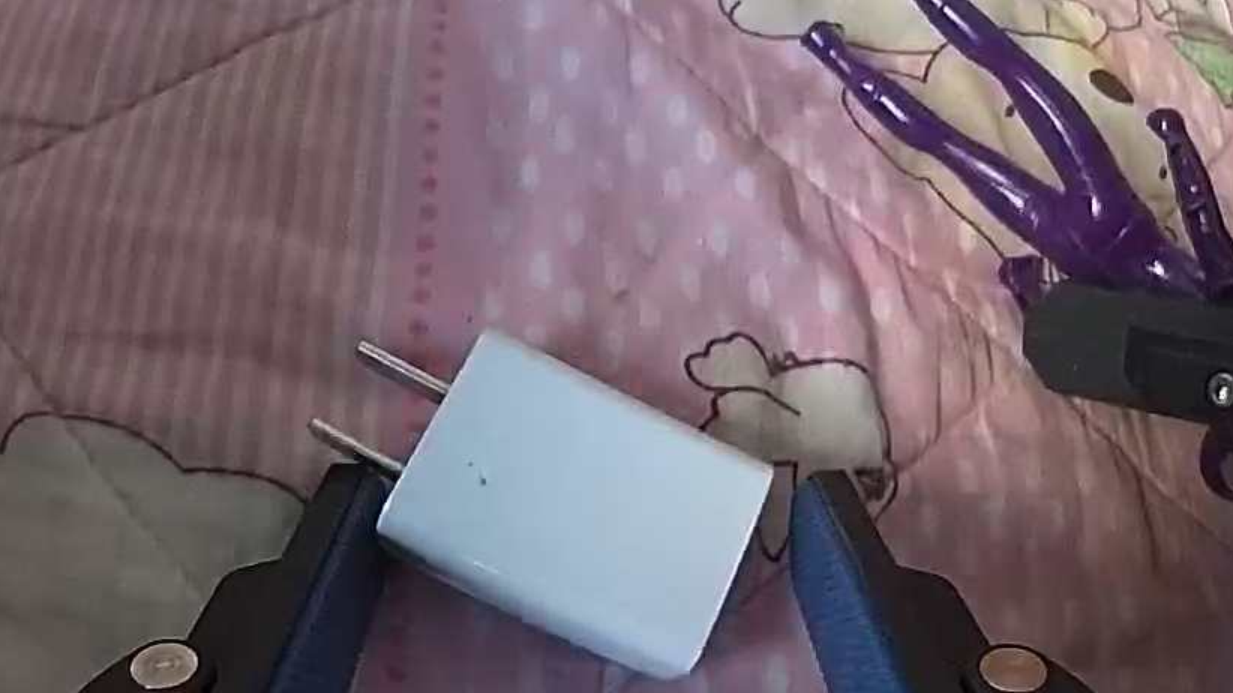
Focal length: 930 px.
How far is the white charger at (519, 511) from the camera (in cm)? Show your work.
Real size ≈ 3.0 cm
Edges: (477, 598), (587, 375)
Size in pixels = sqrt((587 - 477)^2 + (598 - 375)^2) = 249 px
Distance = focal length * real size / size in pixels = 930 * 3.0 / 249 = 11.2 cm
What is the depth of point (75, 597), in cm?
10.7
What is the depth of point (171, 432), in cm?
12.1
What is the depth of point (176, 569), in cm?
11.2
